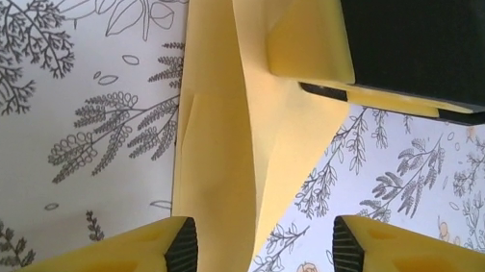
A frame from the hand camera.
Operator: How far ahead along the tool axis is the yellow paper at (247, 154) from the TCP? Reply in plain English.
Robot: The fingertips would draw level with the yellow paper at (247, 154) after a forward move of 0.051 metres.
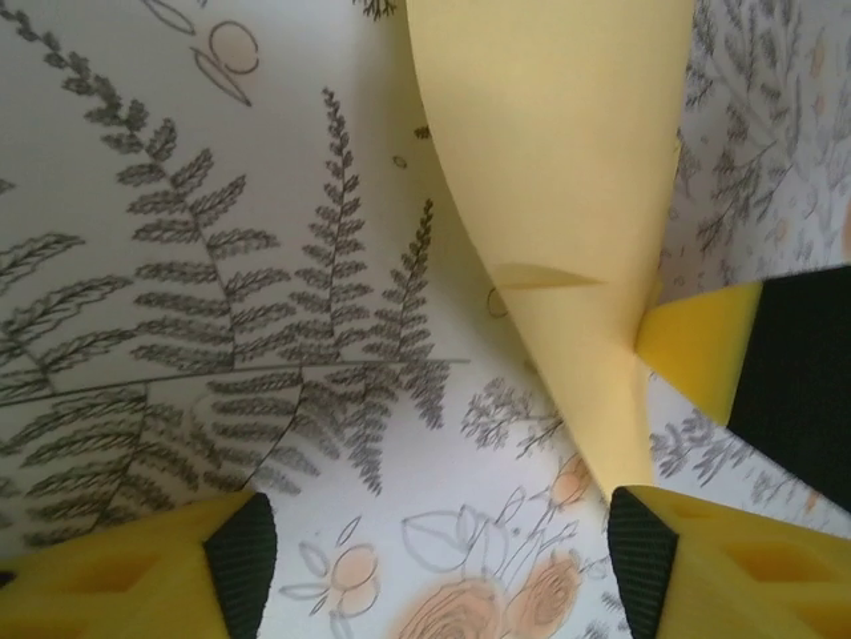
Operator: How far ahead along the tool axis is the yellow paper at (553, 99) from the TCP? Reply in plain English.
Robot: The fingertips would draw level with the yellow paper at (553, 99) after a forward move of 0.055 metres.
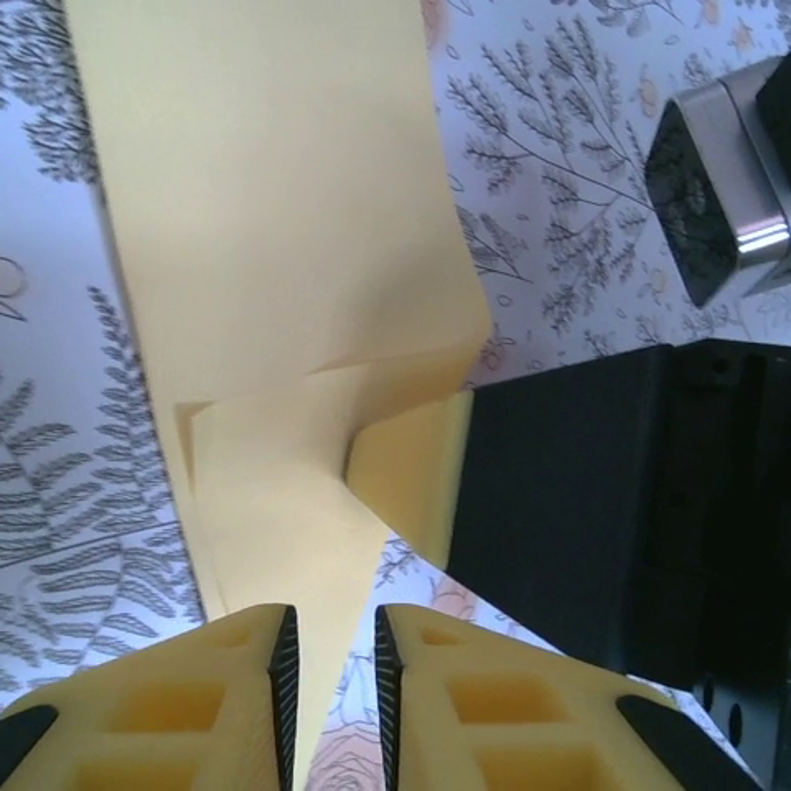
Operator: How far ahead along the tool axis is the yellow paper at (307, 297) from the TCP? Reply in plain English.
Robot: The fingertips would draw level with the yellow paper at (307, 297) after a forward move of 0.076 metres.
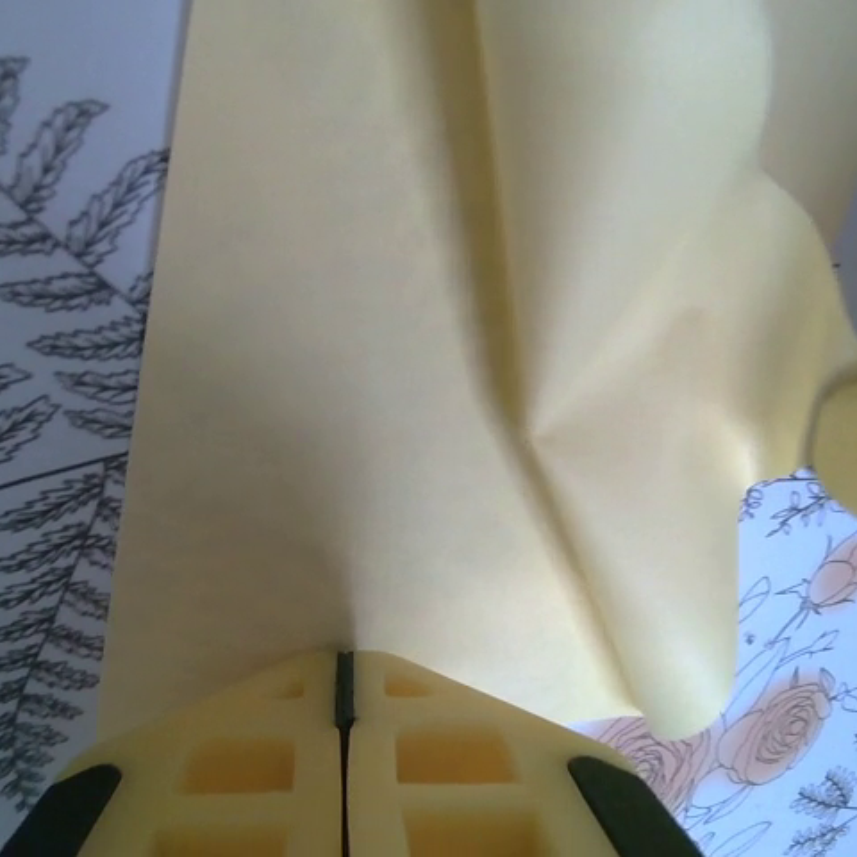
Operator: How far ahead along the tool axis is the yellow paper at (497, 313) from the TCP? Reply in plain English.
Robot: The fingertips would draw level with the yellow paper at (497, 313) after a forward move of 0.014 metres.
